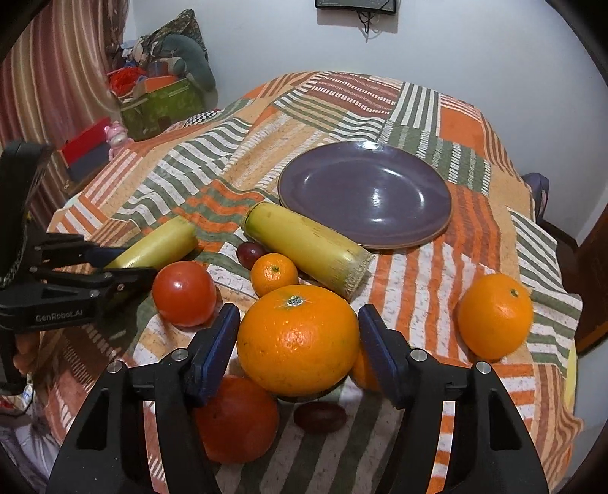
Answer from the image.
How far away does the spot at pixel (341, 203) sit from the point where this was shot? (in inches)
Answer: Estimated at 9 inches.
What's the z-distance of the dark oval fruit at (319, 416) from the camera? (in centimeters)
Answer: Roughly 10 centimeters from the viewpoint.
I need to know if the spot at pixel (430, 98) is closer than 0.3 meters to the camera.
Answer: No.
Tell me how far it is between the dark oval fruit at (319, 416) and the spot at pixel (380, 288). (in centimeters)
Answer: They're about 10 centimeters apart.
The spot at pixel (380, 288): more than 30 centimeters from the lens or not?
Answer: No.
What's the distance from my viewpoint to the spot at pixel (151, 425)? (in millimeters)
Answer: 87 millimeters.
